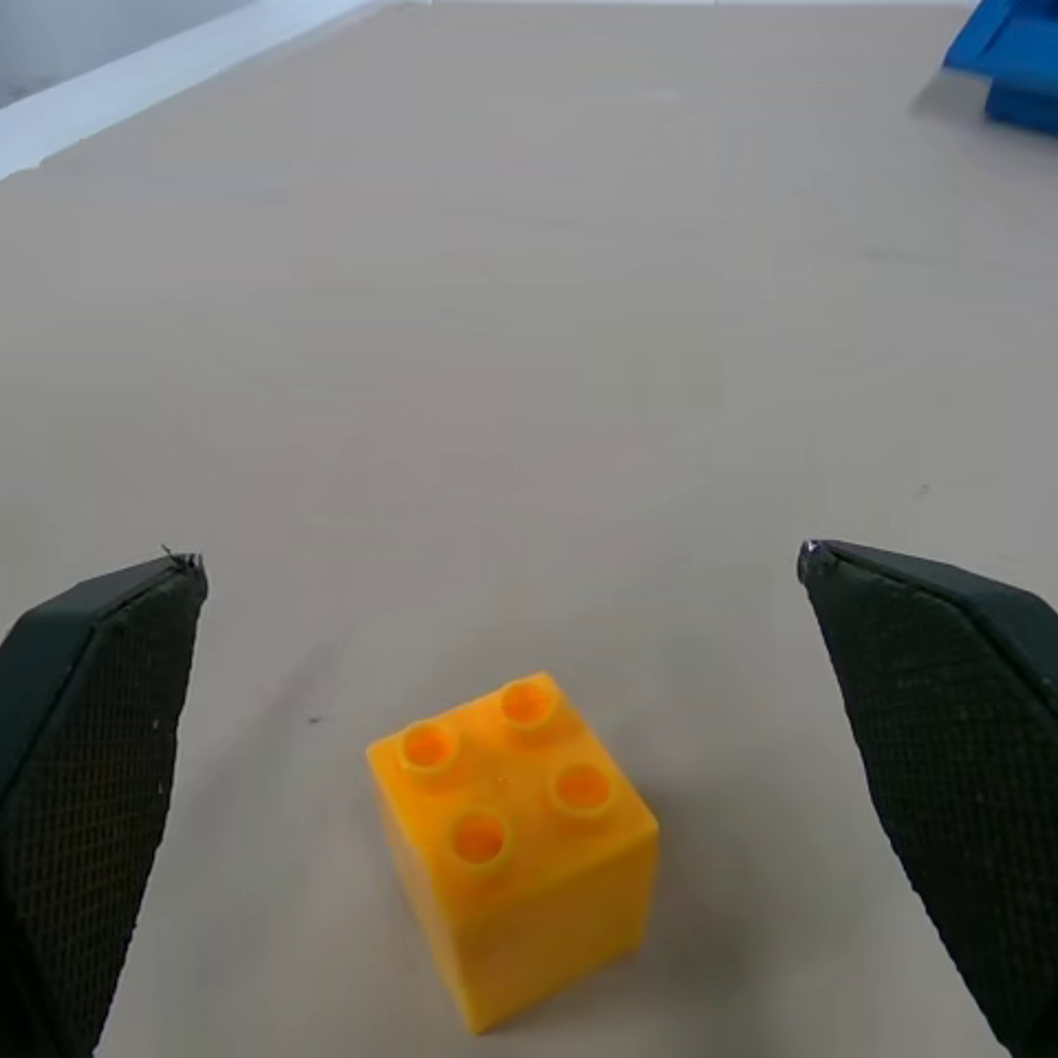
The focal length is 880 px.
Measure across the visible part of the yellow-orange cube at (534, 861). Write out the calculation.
Actual size ≈ 4.1 cm
Opposite edges: (466, 703), (582, 974)
Apparent size = sqrt((582 - 466)^2 + (974 - 703)^2) = 295 px
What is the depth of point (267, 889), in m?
0.13
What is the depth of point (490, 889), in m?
0.10
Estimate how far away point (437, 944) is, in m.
0.12
